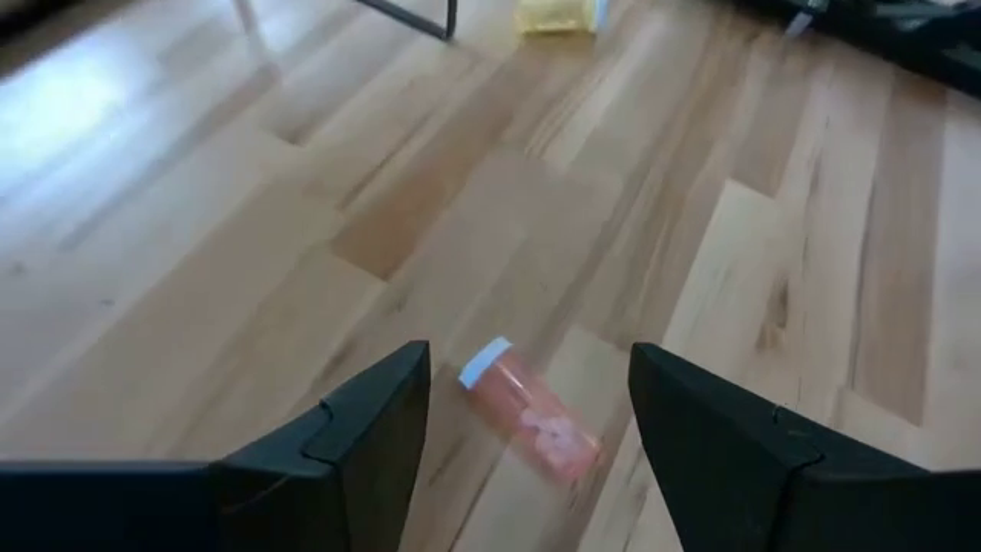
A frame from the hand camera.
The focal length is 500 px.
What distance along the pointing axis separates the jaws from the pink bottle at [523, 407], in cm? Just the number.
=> 9.1
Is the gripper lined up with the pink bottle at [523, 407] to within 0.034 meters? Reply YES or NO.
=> NO
